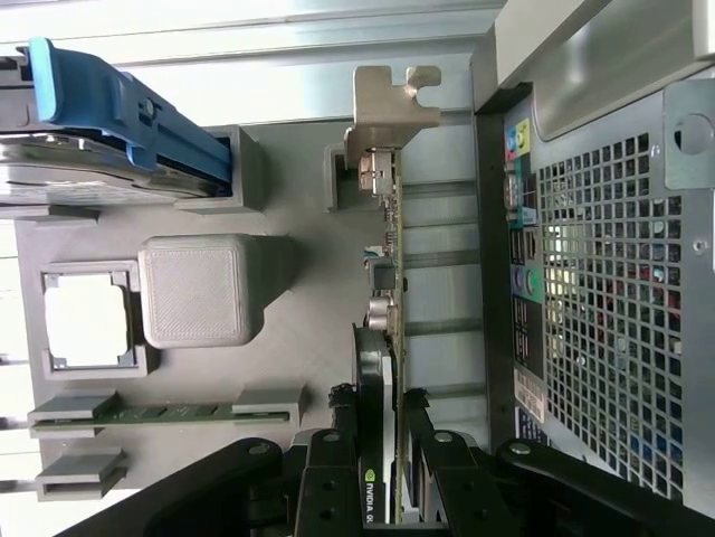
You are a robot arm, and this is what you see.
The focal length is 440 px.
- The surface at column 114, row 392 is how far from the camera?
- roughly 254 millimetres
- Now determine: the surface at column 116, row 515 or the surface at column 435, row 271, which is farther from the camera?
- the surface at column 435, row 271
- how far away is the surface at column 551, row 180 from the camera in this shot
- roughly 184 millimetres
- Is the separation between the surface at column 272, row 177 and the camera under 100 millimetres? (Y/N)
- N
